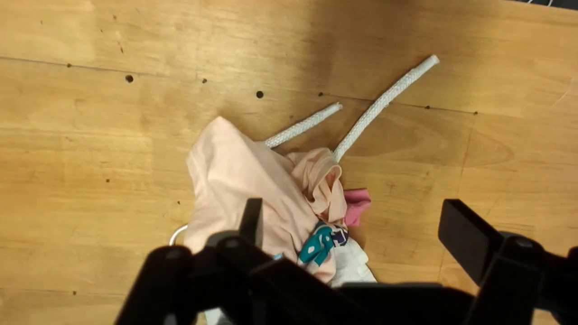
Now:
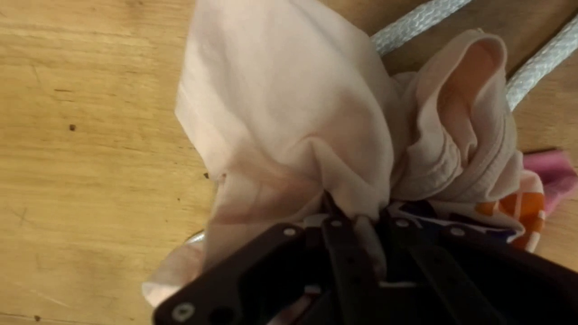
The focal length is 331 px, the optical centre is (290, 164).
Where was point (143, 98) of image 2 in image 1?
[146, 165]
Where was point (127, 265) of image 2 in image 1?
[132, 255]
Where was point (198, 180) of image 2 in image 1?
[174, 205]
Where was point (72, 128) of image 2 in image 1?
[107, 180]
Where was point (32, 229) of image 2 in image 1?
[79, 237]
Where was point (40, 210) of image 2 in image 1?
[85, 225]
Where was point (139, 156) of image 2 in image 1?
[142, 194]
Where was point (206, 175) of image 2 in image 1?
[178, 202]
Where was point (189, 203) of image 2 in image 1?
[168, 218]
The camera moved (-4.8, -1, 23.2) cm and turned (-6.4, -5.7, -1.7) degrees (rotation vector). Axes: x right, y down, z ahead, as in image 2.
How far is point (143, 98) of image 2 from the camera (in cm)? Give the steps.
Match in image 1: (146, 165)
Lens distortion: small
Without the rotation = (146, 165) rotated by (6.4, 5.7, 1.7) degrees = (183, 125)
Disparity in x = 183 - 143 = 40 px
Pixels from centre = 183 - 290 = -107 px
Depth = (focal length * move right - pixels from centre * move ahead) / disparity = (331 * (-4.8) - (-107) * 23.2) / 40 = (-1588.8 - (-2482.4)) / 40 = 893.6 / 40 = 22.3 cm
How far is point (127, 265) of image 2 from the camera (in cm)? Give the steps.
Match in image 1: (132, 255)
Lens distortion: small
Without the rotation = (132, 255) rotated by (6.4, 5.7, 1.7) degrees = (172, 209)
Disparity in y = 209 - 265 = -56 px
Pixels from centre = 209 - 164 = 45 px
Depth = (focal length * move down - pixels from centre * move ahead) / disparity = (331 * (-1) - 45 * 23.2) / (-56) = (-331 - 1044) / (-56) = -1375 / (-56) = 24.6 cm
